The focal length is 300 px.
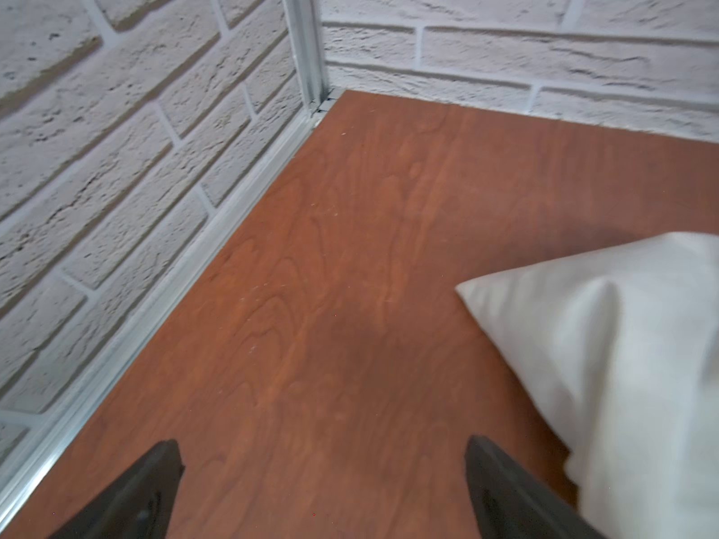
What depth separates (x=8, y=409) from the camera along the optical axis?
0.223 m

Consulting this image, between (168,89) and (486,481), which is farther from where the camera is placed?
(168,89)

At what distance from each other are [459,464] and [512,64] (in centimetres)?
39.2

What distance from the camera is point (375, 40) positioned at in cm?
40.9

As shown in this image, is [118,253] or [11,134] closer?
[11,134]

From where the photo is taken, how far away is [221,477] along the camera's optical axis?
7.87 inches

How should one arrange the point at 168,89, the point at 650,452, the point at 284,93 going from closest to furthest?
the point at 650,452 < the point at 168,89 < the point at 284,93

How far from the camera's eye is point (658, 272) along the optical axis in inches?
7.02

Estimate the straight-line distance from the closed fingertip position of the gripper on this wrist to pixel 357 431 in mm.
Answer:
131

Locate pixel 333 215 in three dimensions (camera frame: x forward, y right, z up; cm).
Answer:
(32.1, -2.9, 5.3)

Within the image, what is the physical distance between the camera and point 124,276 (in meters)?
0.284

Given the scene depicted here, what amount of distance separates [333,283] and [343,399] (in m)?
0.096

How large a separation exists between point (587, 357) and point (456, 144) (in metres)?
0.259

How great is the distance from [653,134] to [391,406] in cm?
37.1

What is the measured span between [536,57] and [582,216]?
0.183 meters

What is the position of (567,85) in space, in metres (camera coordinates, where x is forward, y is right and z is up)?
(0.366, 0.226, 0.189)

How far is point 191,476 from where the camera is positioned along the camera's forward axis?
0.201m

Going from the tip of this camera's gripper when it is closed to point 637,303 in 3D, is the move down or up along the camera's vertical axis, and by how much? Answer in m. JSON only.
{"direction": "up", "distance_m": 0.037}

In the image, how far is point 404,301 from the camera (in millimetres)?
263

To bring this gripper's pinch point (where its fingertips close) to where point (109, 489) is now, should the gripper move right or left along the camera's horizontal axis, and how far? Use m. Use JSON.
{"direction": "left", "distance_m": 0.048}

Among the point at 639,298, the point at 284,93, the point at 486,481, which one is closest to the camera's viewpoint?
the point at 486,481

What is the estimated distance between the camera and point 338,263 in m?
0.288

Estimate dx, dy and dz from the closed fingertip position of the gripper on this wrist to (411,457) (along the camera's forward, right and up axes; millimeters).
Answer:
(109, 45, -64)

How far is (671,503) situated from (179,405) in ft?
0.950

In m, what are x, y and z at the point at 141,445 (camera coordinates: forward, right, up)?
(0.213, -0.169, -0.127)

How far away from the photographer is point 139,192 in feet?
0.897
